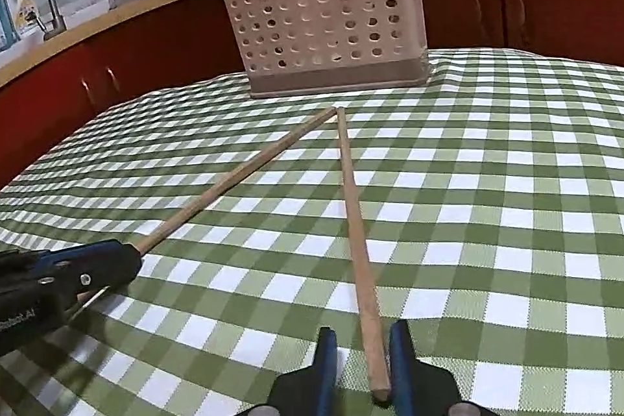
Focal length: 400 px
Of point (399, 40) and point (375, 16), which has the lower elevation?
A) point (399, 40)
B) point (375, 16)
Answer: A
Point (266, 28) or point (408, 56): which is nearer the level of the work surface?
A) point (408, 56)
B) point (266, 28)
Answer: A
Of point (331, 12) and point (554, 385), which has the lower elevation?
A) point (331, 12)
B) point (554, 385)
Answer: B
